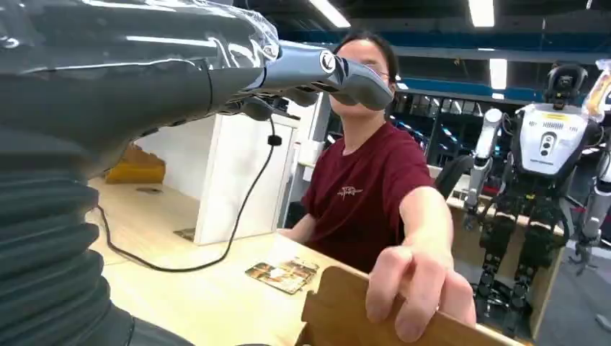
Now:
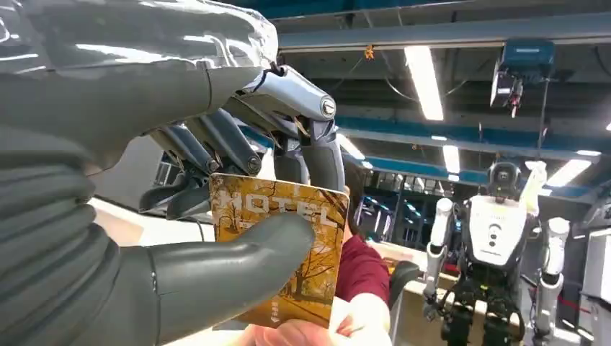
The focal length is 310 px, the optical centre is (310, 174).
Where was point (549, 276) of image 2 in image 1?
[605, 184]
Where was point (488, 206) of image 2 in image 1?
[544, 114]
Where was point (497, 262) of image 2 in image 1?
[548, 171]
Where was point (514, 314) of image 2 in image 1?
[559, 223]
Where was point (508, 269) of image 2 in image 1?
[559, 178]
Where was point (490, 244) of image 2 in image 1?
[542, 153]
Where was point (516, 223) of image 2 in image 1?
[575, 130]
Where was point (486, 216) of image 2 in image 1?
[541, 124]
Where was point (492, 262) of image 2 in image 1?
[542, 171]
